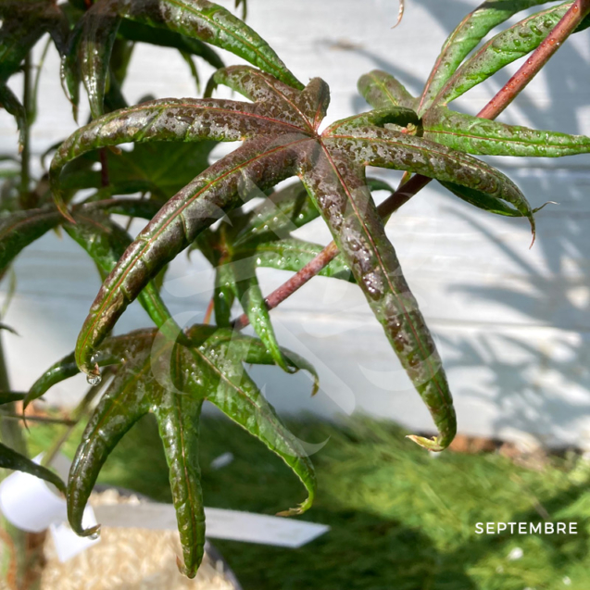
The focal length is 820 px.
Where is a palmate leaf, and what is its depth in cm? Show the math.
Pixel: (262, 169)
Edge pixels: (55, 158), (533, 225)
Size in pixels = √((533 - 55)² + (225 - 158)²) = 483 px
Actual size ≈ 12.2 cm
Distance = focal length × actual size / size in pixels = 820 × 12.2 / 483 = 20.7 cm
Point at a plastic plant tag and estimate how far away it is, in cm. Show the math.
Pixel: (216, 523)
Edge pixels: (95, 510), (327, 531)
Size in pixels = √((327 - 95)² + (531 - 510)²) = 233 px
Actual size ≈ 9.4 cm
Distance = focal length × actual size / size in pixels = 820 × 9.4 / 233 = 33.1 cm
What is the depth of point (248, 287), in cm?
26.4
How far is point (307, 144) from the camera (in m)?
0.211
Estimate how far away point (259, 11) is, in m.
0.444
